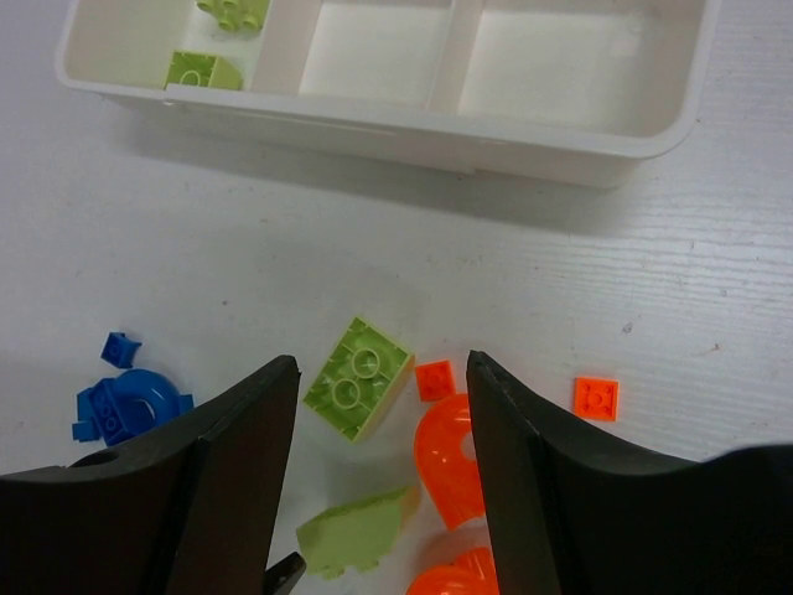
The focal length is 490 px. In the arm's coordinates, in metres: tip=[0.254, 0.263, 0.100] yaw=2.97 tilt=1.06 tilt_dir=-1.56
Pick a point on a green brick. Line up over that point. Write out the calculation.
Green brick: pixel (359, 376)
Spot straight below the gripper: (441, 368)
Offset right in the picture ≈ -0.032 m
Offset up in the picture ≈ -0.003 m
Picture right, in the arm's axes = (cos(yaw), sin(yaw)) = (cos(2.97), sin(2.97)) = (-0.985, 0.171)
Picture up, in the arm's axes = (-sin(yaw), cos(yaw)) = (-0.171, -0.985)
Move = offset right × picture right + offset up × picture up = -0.032 × (-0.985, 0.171) + (-0.003) × (-0.171, -0.985) = (0.032, -0.003) m
Goal = tip + move = (0.254, 0.263) + (0.032, -0.003) = (0.286, 0.260) m
Distance to move = √(0.032² + (-0.003)²) = 0.032 m
Already lined up (within 0.02 m)? 0.032 ≥ 0.02, so no
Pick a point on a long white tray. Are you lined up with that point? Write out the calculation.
Long white tray: pixel (372, 129)
Spot straight below the gripper: (441, 368)
Offset right in the picture ≈ -0.010 m
Offset up in the picture ≈ 0.089 m
Picture right, in the arm's axes = (cos(yaw), sin(yaw)) = (cos(2.97), sin(2.97)) = (-0.985, 0.171)
Picture up, in the arm's axes = (-sin(yaw), cos(yaw)) = (-0.171, -0.985)
Move = offset right × picture right + offset up × picture up = -0.010 × (-0.985, 0.171) + 0.089 × (-0.171, -0.985) = (-0.005, -0.089) m
Goal = tip + move = (0.254, 0.263) + (-0.005, -0.089) = (0.249, 0.174) m
Distance to move = √((-0.005)² + (-0.089)²) = 0.089 m
Lined up (within 0.02 m)? 0.089 ≥ 0.02, so no
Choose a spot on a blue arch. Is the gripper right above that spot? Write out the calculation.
Blue arch: pixel (130, 403)
Spot straight below the gripper: (441, 368)
Offset right in the picture ≈ -0.169 m
Offset up in the picture ≈ -0.016 m
Picture right, in the arm's axes = (cos(yaw), sin(yaw)) = (cos(2.97), sin(2.97)) = (-0.985, 0.171)
Picture up, in the arm's axes = (-sin(yaw), cos(yaw)) = (-0.171, -0.985)
Move = offset right × picture right + offset up × picture up = -0.169 × (-0.985, 0.171) + (-0.016) × (-0.171, -0.985) = (0.169, -0.013) m
Goal = tip + move = (0.254, 0.263) + (0.169, -0.013) = (0.423, 0.250) m
Distance to move = √(0.169² + (-0.013)²) = 0.169 m
Lined up (within 0.02 m)? 0.169 ≥ 0.02, so no
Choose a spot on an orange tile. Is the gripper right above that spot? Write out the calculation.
Orange tile: pixel (596, 397)
Spot straight below the gripper: (441, 368)
Offset right in the picture ≈ 0.064 m
Offset up in the picture ≈ -0.013 m
Picture right, in the arm's axes = (cos(yaw), sin(yaw)) = (cos(2.97), sin(2.97)) = (-0.985, 0.171)
Picture up, in the arm's axes = (-sin(yaw), cos(yaw)) = (-0.171, -0.985)
Move = offset right × picture right + offset up × picture up = 0.064 × (-0.985, 0.171) + (-0.013) × (-0.171, -0.985) = (-0.061, 0.024) m
Goal = tip + move = (0.254, 0.263) + (-0.061, 0.024) = (0.193, 0.287) m
Distance to move = √((-0.061)² + 0.024²) = 0.066 m
Lined up (within 0.02 m)? 0.066 ≥ 0.02, so no
